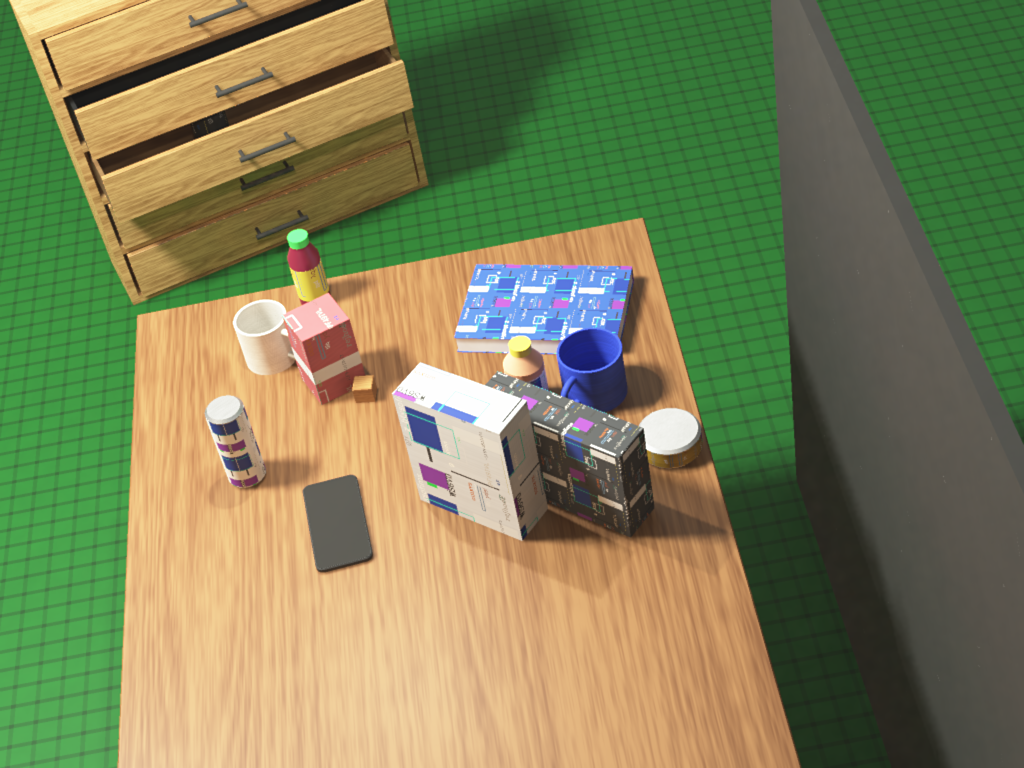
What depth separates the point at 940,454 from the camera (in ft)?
6.628

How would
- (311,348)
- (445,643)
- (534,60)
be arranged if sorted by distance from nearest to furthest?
(445,643)
(311,348)
(534,60)

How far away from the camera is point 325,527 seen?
2.397m

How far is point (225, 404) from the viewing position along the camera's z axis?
7.911ft

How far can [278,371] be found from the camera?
2641 millimetres

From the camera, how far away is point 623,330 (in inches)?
102.32

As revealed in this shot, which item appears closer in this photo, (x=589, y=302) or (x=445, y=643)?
(x=445, y=643)

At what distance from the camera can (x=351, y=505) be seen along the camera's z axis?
7.937ft

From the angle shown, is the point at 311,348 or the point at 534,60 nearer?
the point at 311,348

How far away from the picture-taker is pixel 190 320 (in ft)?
9.048

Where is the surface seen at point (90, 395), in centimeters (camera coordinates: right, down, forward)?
(-85.9, 2.3, 368.4)

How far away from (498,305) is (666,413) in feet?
1.144

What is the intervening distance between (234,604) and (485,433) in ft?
1.352

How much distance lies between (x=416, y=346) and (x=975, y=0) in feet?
7.135

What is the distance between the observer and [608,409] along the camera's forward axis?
8.155 ft

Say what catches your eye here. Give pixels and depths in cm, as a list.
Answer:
- book [541, 304]: 262.3 cm
- mug [264, 337]: 259.2 cm

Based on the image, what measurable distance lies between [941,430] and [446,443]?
2.065 feet

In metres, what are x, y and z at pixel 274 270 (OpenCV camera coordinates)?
(-0.511, -0.244, 3.888)
